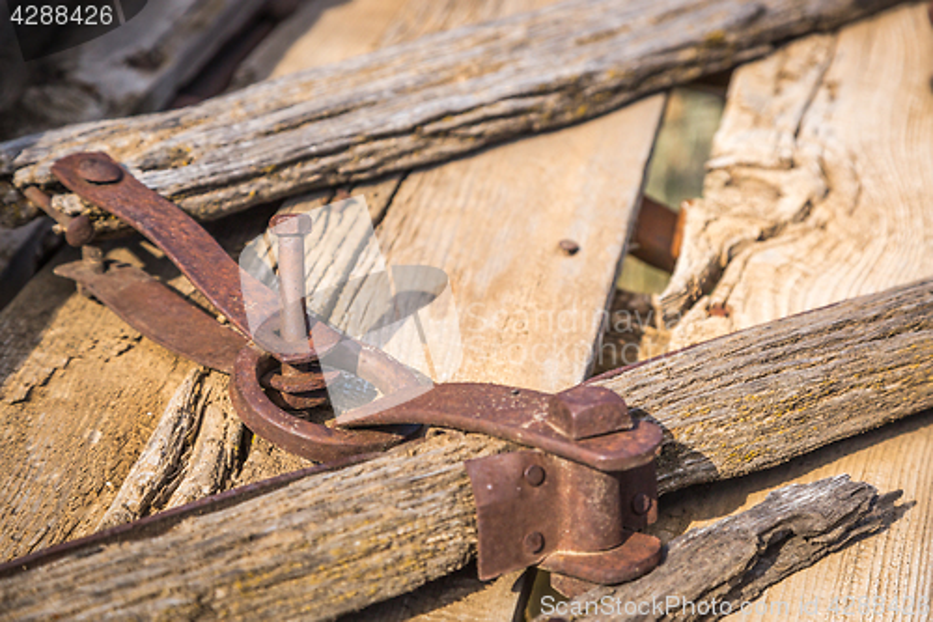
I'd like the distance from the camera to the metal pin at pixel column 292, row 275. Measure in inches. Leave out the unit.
23.0
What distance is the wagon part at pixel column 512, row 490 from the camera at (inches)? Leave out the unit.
21.2
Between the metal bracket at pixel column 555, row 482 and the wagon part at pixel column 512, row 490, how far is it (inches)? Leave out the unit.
0.9
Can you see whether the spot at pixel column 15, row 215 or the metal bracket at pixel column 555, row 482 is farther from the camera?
spot at pixel column 15, row 215
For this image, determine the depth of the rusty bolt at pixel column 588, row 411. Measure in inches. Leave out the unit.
20.8
